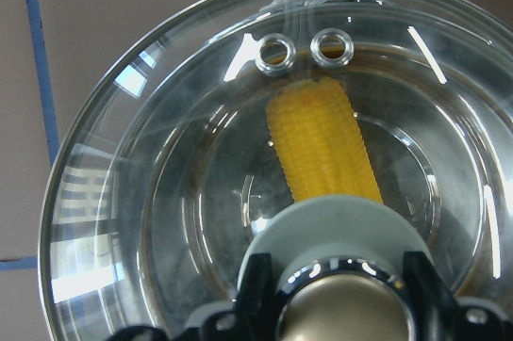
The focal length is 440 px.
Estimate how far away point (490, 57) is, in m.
0.200
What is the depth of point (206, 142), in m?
0.250
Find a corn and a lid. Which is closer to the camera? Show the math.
Corn: pixel (316, 142), depth ≈ 23.9 cm
Lid: pixel (141, 171), depth ≈ 21.6 cm
Compare the depths: 21.6 < 23.9
Answer: lid
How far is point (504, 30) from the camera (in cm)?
19.4
